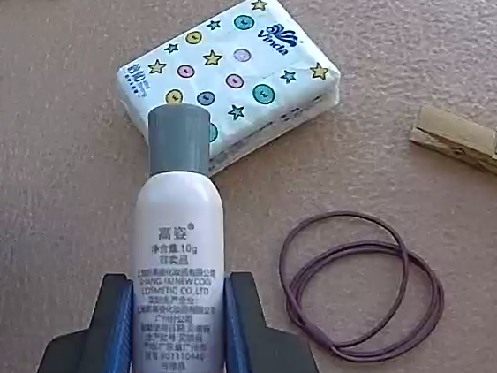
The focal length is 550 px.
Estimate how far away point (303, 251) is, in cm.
19.6
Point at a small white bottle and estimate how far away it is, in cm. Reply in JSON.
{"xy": [180, 268], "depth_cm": 11.2}
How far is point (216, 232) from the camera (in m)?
0.118
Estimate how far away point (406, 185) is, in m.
0.198
